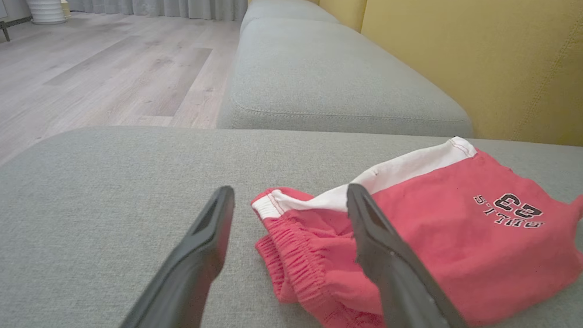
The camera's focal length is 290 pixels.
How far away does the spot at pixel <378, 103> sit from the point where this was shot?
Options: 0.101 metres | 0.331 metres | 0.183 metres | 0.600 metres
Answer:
0.600 metres
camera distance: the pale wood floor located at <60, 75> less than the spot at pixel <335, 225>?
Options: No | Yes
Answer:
No
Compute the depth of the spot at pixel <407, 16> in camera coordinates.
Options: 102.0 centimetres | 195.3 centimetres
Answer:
102.0 centimetres
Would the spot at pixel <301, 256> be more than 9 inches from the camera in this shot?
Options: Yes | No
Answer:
No
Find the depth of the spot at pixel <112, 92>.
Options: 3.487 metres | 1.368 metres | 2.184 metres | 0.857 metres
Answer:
1.368 metres
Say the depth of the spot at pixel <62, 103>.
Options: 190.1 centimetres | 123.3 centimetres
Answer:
123.3 centimetres
